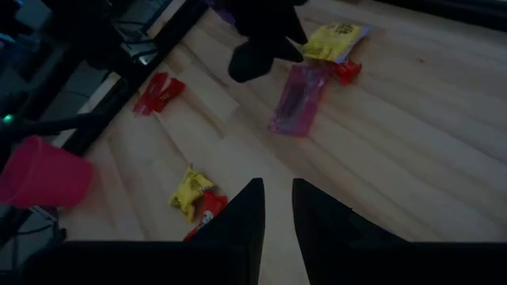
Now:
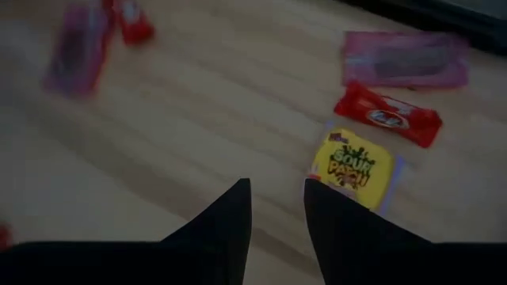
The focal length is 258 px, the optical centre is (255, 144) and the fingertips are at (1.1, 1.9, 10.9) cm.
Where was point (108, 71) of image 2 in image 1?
[324, 109]
